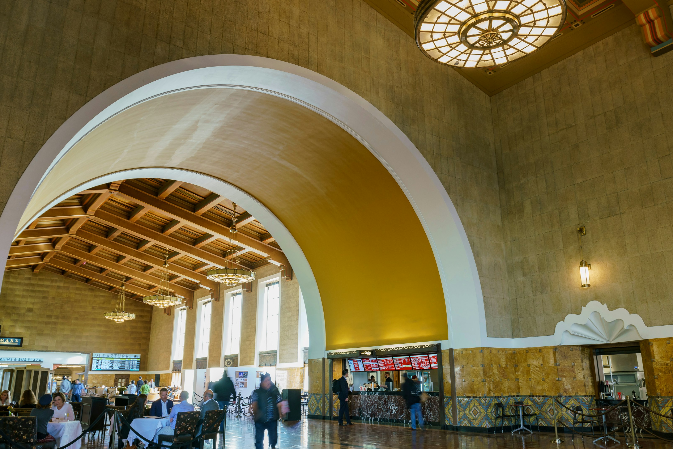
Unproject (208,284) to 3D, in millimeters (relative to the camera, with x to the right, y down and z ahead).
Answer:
(-6396, 2970, 26014)

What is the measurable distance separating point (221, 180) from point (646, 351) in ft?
31.5

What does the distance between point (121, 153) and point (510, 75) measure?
846 cm

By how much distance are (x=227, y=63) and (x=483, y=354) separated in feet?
23.3

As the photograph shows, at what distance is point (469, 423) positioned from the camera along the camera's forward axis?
9.96 meters

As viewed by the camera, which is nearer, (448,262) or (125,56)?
(125,56)

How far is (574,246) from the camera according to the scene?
10104mm

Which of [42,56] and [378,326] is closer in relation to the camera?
[42,56]

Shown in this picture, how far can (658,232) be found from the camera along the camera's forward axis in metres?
8.84

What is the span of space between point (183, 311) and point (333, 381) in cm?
1962

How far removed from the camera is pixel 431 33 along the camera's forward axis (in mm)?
7620

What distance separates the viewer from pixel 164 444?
23.0 feet

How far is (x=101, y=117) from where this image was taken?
6827mm

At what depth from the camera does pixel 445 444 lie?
817 centimetres

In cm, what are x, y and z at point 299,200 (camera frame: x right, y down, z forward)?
(-89, -58, 1254)

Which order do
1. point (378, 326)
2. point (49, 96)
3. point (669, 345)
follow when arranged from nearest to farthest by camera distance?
point (49, 96)
point (669, 345)
point (378, 326)

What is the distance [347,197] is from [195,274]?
51.9 feet

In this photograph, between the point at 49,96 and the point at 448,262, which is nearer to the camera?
the point at 49,96

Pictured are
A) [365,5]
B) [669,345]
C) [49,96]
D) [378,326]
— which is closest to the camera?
[49,96]

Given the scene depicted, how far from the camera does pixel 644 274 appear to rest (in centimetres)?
895

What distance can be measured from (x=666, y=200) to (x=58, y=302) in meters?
29.8

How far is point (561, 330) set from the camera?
9963 mm

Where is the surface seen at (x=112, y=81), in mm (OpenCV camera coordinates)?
(-2929, -1867, 6794)
